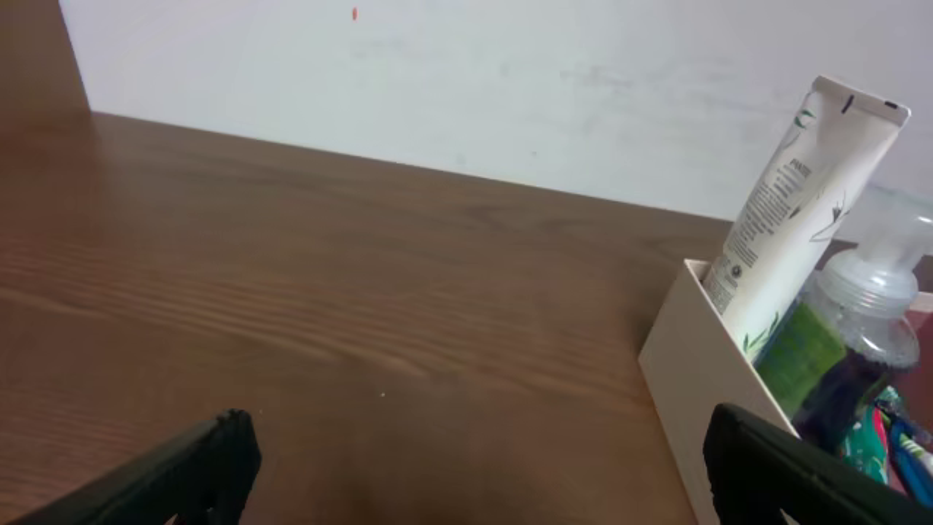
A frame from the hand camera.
1. How far must I push the gripper forward so the fingertips line up with the white tube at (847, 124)? A rough figure will do.
Looks like 6 inches.
2. sideways move needed to align with the white tube? A rough figure will do.
Looks like 7 inches right.
3. Which vertical adjustment, up or down in the camera picture, aims the jaws straight at the white tube?
In the picture, up.
